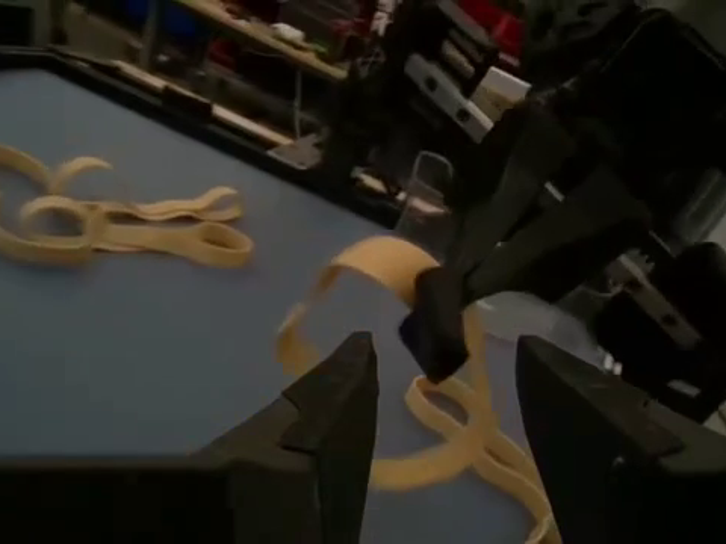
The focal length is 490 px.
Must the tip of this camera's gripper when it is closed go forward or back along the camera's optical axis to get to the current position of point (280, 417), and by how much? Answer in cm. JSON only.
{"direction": "back", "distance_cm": 3.9}

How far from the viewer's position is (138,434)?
239 millimetres

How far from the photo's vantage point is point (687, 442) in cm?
5.9

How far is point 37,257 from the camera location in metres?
0.311

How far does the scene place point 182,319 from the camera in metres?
0.320

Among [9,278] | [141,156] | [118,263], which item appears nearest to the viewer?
[9,278]

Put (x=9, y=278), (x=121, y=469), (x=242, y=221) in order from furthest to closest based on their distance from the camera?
(x=242, y=221), (x=9, y=278), (x=121, y=469)

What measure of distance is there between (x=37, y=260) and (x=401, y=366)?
0.797ft

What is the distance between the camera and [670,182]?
0.190 metres

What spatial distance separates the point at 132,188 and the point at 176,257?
0.349 ft

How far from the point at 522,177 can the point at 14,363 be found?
251mm

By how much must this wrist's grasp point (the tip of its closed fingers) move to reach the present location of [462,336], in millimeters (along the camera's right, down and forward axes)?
(10, -1, 37)

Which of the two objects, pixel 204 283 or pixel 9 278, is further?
pixel 204 283

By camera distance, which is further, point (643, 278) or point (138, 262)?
point (138, 262)

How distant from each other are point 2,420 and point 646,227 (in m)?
0.280

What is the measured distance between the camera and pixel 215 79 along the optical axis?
365.4 centimetres

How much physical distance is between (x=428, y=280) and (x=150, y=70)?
3.411 meters

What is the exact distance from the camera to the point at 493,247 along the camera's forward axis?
0.167 metres

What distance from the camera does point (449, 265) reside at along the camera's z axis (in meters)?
0.160

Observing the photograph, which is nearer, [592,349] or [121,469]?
[121,469]

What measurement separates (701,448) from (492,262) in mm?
110

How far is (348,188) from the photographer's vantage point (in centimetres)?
61.0

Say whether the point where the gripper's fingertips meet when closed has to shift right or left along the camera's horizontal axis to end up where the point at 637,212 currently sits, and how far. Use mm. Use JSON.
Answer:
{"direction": "right", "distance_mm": 85}

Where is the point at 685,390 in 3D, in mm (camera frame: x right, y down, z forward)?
(420, 154, 596)

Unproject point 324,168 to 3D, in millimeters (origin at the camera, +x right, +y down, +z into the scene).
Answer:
(-45, -126, 603)

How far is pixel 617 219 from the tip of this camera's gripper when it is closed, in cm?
11.0

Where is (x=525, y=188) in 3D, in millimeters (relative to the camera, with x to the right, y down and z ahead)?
(61, -32, 180)
